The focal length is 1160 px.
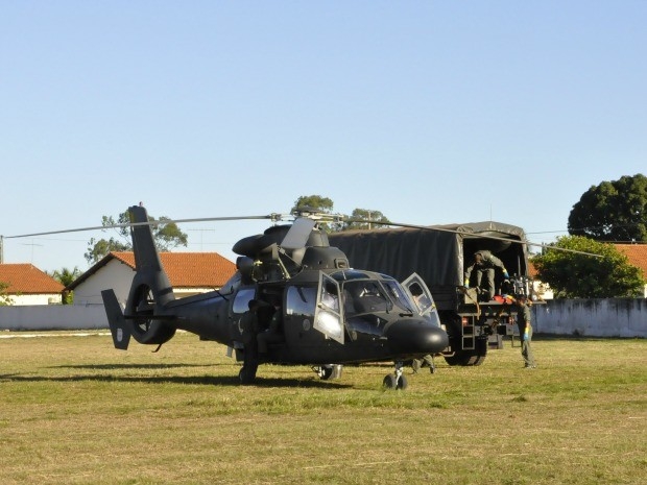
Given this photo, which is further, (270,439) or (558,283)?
(558,283)

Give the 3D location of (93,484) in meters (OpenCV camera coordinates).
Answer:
(-2.04, 2.14, 10.23)

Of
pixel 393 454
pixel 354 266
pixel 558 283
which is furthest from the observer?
pixel 558 283

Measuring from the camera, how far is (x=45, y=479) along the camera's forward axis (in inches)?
417

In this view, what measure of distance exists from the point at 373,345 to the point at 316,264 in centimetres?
236

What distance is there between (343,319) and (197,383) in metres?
3.77

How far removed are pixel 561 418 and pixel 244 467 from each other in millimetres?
5468

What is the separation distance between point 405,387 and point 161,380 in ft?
19.1

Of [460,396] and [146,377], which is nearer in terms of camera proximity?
[460,396]

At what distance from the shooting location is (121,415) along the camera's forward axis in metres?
16.2

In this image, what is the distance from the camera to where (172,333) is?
2478 centimetres

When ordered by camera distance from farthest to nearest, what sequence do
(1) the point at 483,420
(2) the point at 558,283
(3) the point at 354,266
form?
(2) the point at 558,283
(3) the point at 354,266
(1) the point at 483,420

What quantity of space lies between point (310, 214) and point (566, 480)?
449 inches

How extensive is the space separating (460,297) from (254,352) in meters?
5.90

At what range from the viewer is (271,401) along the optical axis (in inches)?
685

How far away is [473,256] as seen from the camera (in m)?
26.6

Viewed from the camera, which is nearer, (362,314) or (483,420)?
(483,420)

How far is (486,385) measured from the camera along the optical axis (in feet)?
66.8

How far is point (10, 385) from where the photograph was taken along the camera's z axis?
22.0 metres

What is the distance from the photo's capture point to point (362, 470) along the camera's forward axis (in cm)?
1073

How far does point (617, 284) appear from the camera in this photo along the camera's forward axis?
59.7m

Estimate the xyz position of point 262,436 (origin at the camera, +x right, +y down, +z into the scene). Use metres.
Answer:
(-0.70, 2.24, 13.34)

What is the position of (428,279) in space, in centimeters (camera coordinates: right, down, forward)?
(240, 83, 2642)
